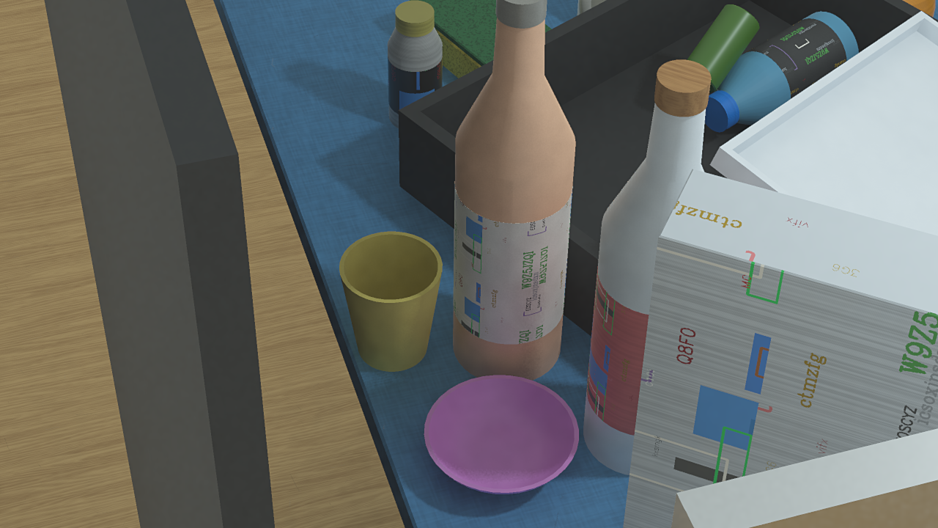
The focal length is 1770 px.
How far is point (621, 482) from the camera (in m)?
1.158
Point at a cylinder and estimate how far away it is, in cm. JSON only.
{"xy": [725, 42], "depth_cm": 137.7}
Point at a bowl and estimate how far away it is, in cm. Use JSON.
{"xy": [501, 434], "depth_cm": 118.1}
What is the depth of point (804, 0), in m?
1.496
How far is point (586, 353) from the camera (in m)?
1.242
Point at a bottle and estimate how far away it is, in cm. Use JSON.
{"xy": [412, 56], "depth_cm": 136.4}
